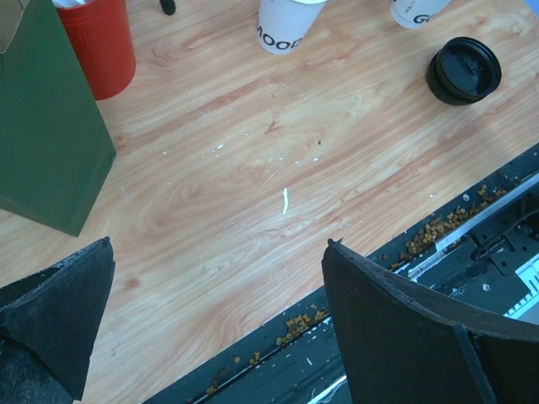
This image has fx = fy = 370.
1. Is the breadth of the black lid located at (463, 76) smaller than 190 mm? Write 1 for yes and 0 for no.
1
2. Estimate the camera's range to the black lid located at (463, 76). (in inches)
The depth is 19.9 in.
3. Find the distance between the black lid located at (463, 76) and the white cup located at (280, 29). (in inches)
Estimated: 10.7 in.
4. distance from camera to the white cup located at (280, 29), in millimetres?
Estimated at 457 mm.
